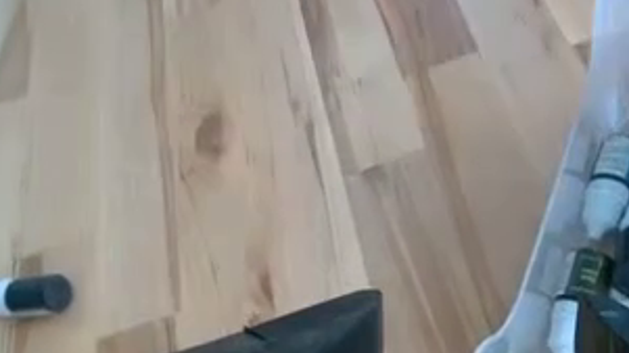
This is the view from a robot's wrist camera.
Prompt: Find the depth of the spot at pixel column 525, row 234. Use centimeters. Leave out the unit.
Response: 28

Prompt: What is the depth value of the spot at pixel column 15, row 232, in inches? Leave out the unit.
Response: 15

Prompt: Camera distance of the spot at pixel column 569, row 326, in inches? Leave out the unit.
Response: 9

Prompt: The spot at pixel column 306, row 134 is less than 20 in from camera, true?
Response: yes

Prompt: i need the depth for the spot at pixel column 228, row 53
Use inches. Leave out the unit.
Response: 16

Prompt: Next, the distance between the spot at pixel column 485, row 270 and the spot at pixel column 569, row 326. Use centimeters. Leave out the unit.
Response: 5

